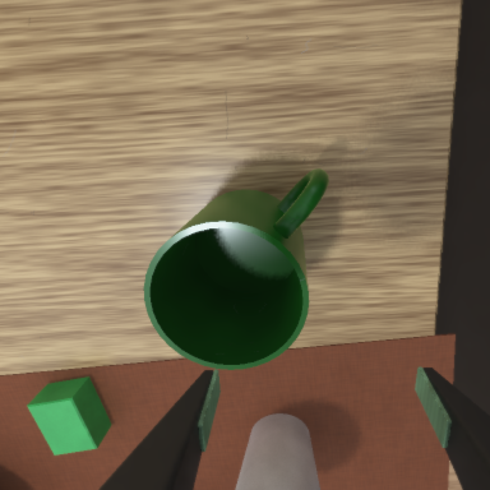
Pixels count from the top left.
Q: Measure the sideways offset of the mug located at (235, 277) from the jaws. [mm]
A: Approximately 50 millimeters to the left.
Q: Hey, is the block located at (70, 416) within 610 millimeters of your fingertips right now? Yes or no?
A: Yes.
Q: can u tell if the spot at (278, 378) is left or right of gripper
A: Looks like left.
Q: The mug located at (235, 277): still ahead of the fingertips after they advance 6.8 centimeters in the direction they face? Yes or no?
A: Yes.
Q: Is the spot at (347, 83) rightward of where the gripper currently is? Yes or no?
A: Yes.
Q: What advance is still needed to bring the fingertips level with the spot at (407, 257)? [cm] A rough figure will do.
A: Roughly 14 centimeters ahead of the tips.
